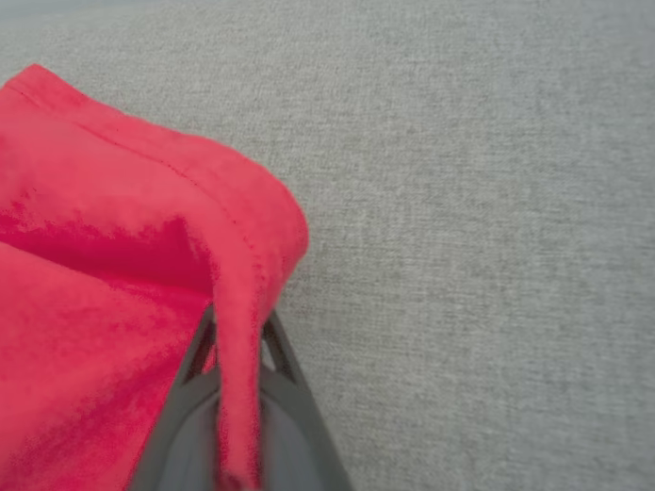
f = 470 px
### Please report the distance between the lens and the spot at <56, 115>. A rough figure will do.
It's about 18 cm away.

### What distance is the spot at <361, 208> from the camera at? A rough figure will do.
Approximately 16 cm.

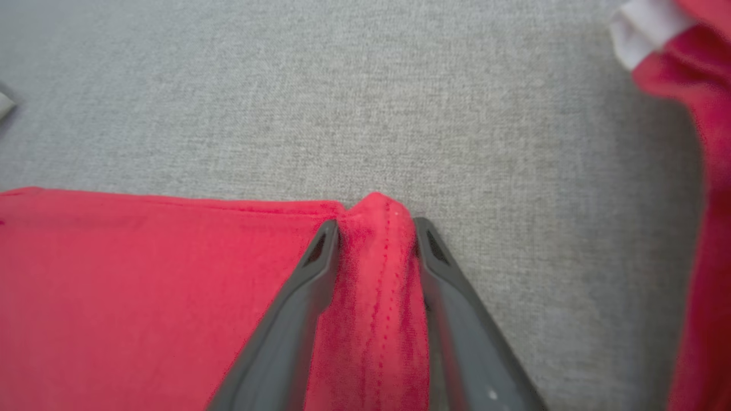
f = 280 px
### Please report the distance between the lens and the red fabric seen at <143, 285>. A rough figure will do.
It's about 11 cm away.

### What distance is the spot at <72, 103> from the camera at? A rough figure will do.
Approximately 16 cm.

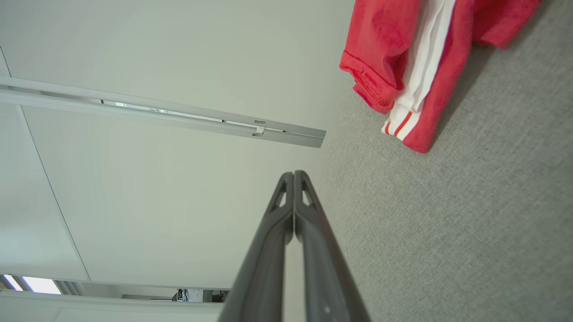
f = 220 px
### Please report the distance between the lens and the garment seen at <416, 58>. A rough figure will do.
It's about 16 cm away.

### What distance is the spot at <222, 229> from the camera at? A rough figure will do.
Approximately 104 cm.

